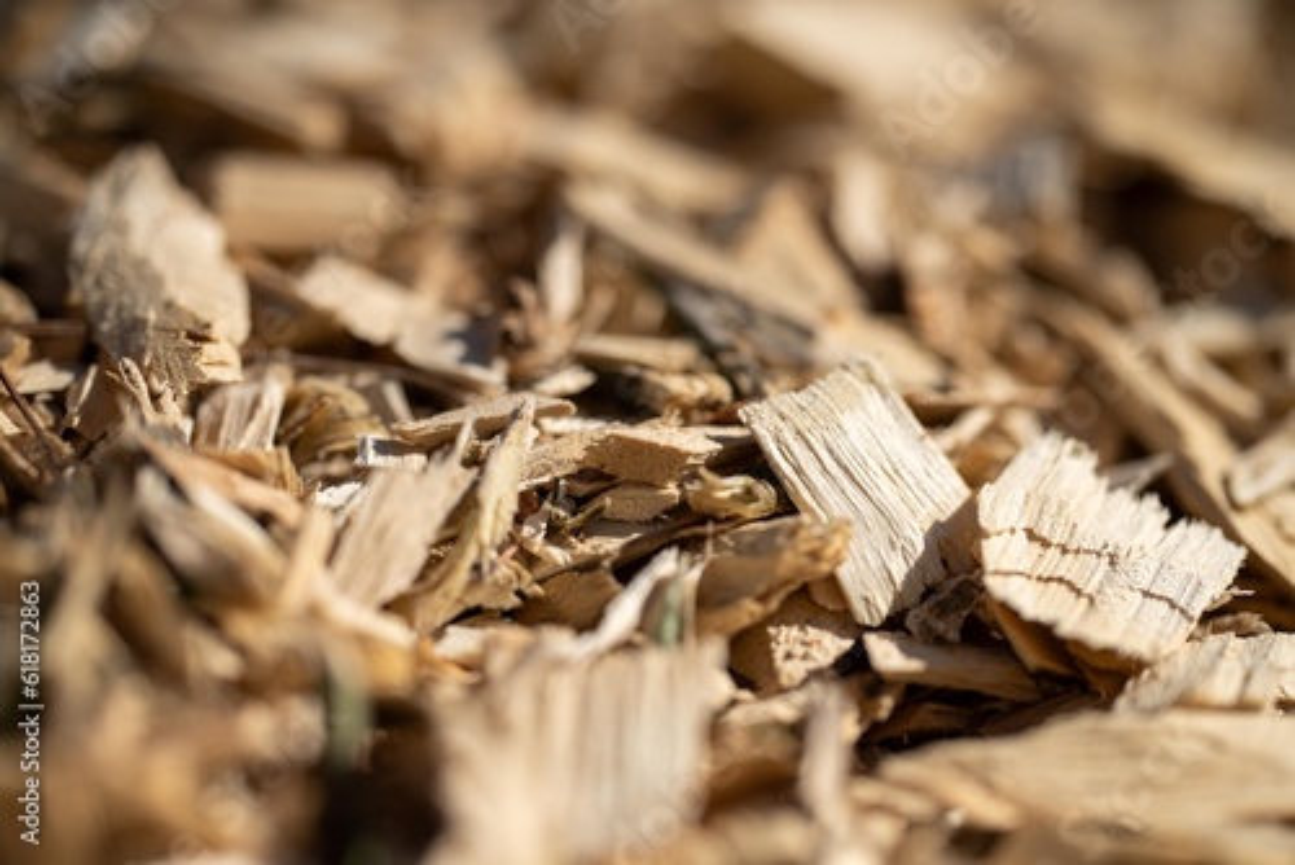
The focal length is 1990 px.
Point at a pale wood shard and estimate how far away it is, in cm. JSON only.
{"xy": [1096, 555], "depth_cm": 21.3}
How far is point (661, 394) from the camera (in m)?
0.234
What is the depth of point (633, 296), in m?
0.278
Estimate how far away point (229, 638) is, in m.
0.184
